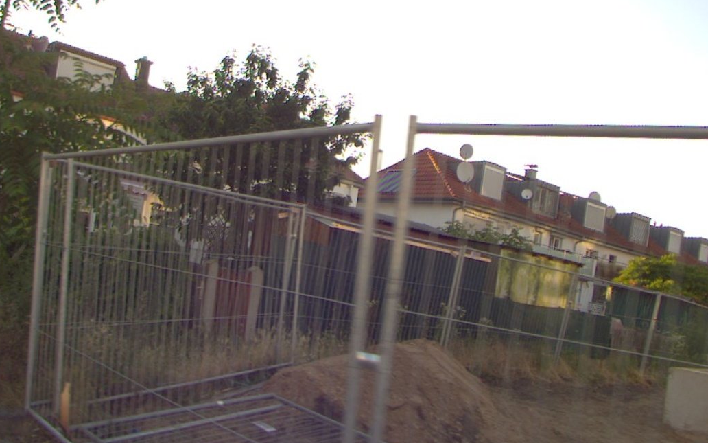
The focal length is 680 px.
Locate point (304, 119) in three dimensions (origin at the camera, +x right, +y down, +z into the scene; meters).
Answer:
(-1.07, -2.07, 14.54)

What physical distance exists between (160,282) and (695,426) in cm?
688

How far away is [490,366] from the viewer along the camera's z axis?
11.1 m

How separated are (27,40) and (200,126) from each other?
21.3 ft

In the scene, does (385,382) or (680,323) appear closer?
(385,382)

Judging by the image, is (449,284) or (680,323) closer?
(449,284)

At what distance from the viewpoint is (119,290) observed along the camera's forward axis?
8.20 metres

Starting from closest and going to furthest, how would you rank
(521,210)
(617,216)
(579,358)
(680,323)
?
(579,358), (680,323), (521,210), (617,216)

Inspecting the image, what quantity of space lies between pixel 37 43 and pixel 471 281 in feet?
30.8

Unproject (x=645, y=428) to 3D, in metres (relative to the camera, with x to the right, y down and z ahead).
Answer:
(3.95, 2.71, 9.39)

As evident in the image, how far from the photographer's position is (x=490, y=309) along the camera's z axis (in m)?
13.6

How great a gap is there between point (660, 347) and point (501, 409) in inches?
506

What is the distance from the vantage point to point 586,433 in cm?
823

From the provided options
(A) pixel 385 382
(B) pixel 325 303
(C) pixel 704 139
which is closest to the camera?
(C) pixel 704 139

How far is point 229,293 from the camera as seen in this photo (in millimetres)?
9558

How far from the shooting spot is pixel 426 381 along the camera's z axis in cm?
671

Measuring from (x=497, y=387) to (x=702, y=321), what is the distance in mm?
13046

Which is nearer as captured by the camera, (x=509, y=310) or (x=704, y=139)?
(x=704, y=139)

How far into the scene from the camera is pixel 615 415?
10178 mm

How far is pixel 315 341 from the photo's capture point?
32.6ft

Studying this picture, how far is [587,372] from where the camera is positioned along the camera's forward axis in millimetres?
13501

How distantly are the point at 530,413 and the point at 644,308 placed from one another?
47.0 feet

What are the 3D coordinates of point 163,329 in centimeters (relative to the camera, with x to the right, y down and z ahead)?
(-237, 129, 820)
